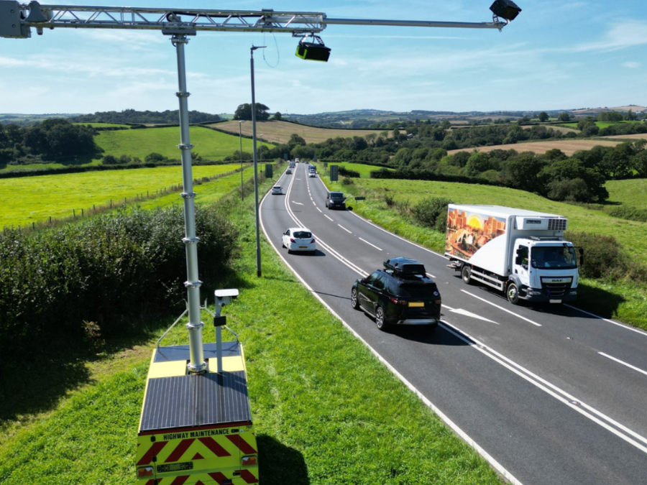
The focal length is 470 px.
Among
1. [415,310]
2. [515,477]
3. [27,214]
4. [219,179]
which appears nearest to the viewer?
[515,477]

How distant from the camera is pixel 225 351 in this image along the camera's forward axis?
7675mm

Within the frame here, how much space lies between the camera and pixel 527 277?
17.4 meters

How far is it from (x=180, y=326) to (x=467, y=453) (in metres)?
9.03

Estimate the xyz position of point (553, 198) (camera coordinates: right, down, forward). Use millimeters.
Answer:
(38689, -7384, 79923)

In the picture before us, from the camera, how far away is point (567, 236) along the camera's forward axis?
79.3 feet

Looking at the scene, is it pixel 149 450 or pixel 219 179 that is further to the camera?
pixel 219 179

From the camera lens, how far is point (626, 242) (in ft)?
116

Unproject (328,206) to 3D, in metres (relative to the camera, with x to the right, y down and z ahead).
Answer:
(0.47, -3.73, 48.89)

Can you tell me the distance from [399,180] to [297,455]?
71.3 meters

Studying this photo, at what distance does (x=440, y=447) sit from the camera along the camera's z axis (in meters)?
8.00

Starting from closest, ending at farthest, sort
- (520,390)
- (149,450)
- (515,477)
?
(149,450), (515,477), (520,390)

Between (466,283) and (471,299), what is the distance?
264 cm

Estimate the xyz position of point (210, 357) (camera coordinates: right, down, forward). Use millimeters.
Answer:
(-1751, 1778, 7247)

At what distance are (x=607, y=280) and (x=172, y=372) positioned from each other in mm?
19047

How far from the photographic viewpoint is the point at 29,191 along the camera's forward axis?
60.6m

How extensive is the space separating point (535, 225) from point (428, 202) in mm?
17818

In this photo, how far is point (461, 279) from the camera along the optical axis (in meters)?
22.0

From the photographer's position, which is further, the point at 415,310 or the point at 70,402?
the point at 415,310

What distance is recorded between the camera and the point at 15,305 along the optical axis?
1013 cm

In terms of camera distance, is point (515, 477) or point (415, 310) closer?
point (515, 477)

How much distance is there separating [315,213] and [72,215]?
21.6 m

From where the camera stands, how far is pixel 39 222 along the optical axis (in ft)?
120
